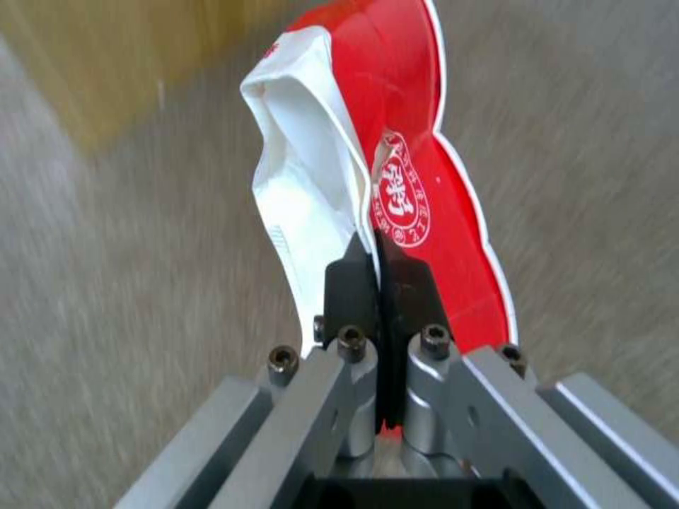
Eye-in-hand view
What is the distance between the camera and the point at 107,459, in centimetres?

18.0

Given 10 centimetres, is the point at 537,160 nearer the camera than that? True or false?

False.

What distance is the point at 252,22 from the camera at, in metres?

0.293

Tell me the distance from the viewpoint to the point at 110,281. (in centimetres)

20.9

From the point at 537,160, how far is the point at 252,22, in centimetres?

25.8

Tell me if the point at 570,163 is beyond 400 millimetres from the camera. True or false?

False.

